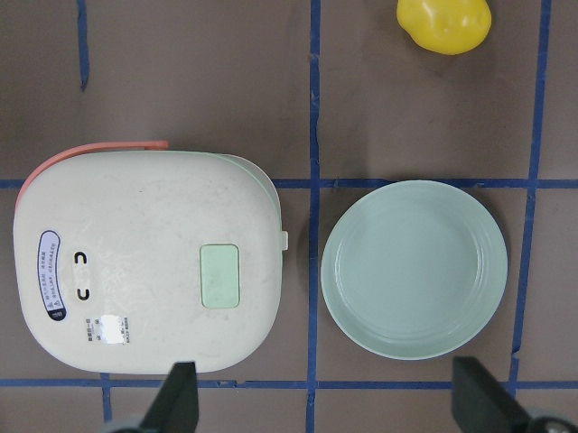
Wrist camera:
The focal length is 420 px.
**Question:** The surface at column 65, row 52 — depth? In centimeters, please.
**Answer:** Approximately 43.9 cm.

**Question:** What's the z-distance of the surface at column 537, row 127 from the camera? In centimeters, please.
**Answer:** Approximately 44.4 cm.

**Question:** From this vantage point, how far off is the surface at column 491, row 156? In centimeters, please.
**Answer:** Approximately 45.0 cm.

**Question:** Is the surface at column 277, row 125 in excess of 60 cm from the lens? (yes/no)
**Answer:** No.

